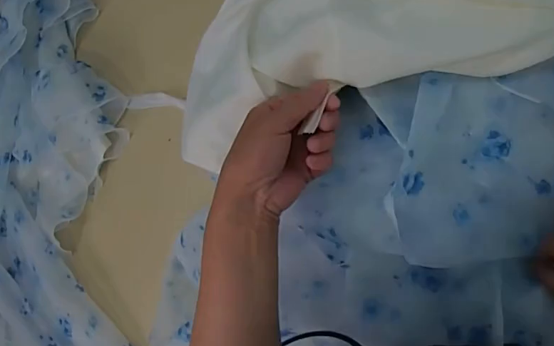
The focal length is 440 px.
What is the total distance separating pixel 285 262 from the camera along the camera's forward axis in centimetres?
49.1

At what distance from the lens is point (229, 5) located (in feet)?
1.482

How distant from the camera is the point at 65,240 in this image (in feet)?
2.173

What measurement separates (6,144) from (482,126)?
66.9 centimetres

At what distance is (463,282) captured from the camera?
1.358ft

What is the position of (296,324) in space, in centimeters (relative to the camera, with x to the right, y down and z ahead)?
(2.0, 17.0, 47.6)

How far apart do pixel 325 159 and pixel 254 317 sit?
14.4cm

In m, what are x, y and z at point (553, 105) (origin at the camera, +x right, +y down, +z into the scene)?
(0.258, -0.074, 0.356)

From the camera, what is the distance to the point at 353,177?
399mm

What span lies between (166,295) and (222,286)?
0.899 feet

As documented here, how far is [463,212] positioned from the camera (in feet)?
1.249

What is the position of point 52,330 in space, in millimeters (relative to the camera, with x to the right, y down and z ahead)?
(-385, 241, 631)

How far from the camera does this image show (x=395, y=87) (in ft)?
1.273

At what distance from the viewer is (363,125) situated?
43.5cm

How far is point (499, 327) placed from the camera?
0.386 metres
